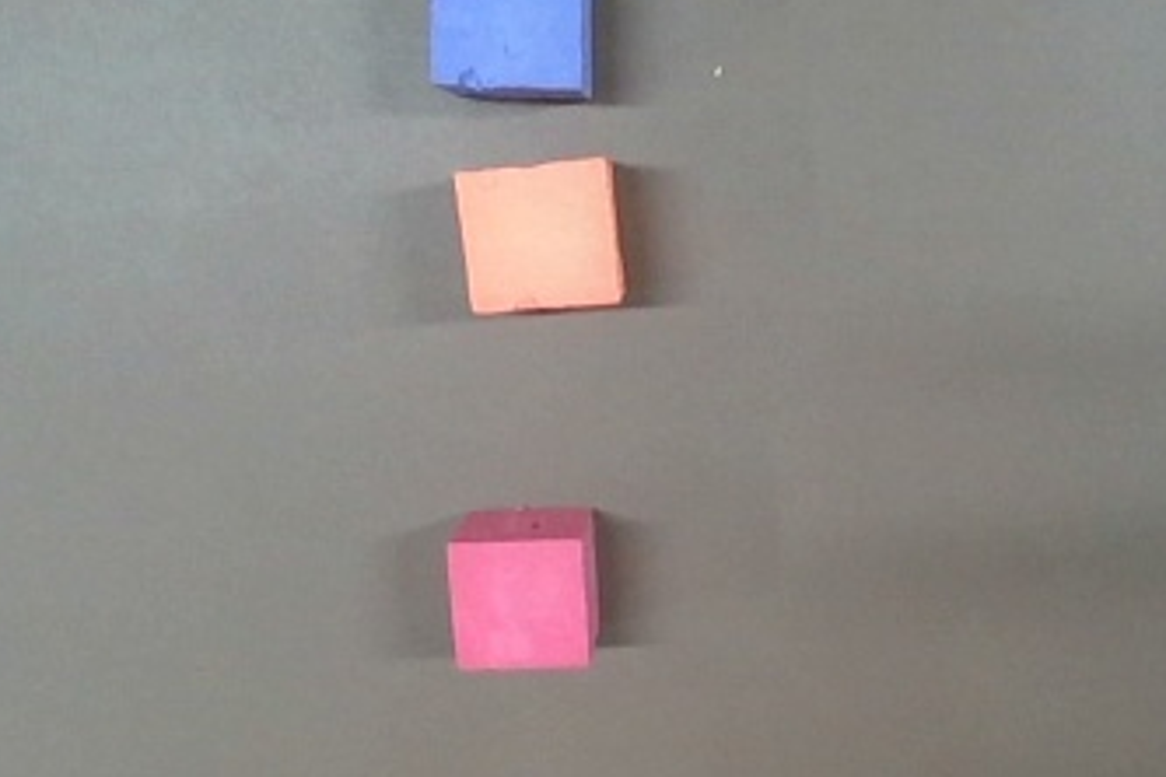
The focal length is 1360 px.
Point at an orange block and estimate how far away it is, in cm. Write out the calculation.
Position in the image: (537, 222)
Endpoints: (465, 247), (614, 230)
Apparent size = sqrt((614 - 465)**2 + (247 - 230)**2) = 150 px
Actual size ~ 6.2 cm
Distance from the camera = focal length * actual size / apparent size = 1360 * 6.2 / 150 = 56.2 cm
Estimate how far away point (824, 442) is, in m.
0.64
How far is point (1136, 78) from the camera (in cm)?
60.1
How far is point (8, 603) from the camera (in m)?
0.66
